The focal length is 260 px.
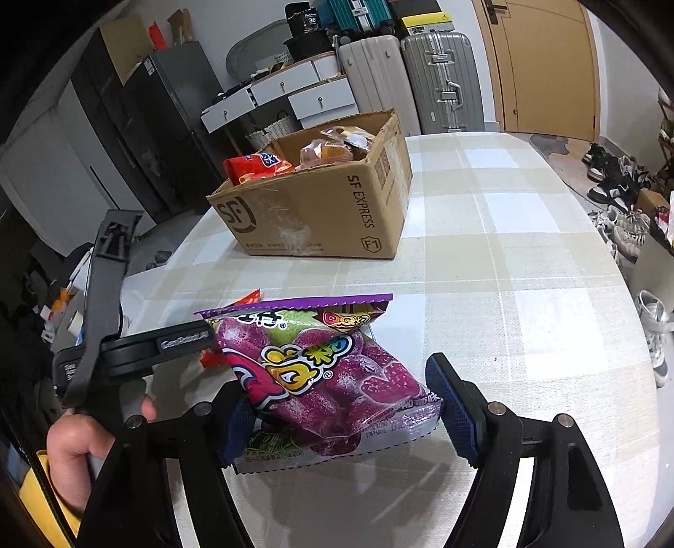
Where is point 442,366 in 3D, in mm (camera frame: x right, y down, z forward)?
(38, 30, 100)

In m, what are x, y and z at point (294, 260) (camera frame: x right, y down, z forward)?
(-0.062, -0.037, 0.288)

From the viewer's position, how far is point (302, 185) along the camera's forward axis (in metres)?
0.211

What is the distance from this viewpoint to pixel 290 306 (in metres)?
0.102

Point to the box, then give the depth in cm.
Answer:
(320, 210), 22.9 cm

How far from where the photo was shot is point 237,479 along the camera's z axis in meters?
0.147

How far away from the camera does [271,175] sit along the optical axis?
0.265 meters

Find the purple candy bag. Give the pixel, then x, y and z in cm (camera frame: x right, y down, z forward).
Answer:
[320,380], at (-1.1, 3.2, 9.2)

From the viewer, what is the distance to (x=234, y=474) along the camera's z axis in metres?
0.150

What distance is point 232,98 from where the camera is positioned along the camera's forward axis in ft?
4.011

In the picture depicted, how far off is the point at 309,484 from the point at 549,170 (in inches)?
19.35

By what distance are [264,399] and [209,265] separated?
1.055 feet

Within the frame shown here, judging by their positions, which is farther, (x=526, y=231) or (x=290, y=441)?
(x=526, y=231)

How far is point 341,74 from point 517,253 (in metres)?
1.547

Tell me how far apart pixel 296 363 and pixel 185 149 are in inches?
90.64

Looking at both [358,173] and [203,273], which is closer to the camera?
[358,173]

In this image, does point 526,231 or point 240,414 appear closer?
point 240,414

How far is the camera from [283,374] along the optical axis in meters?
0.090

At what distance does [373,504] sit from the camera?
0.121 meters
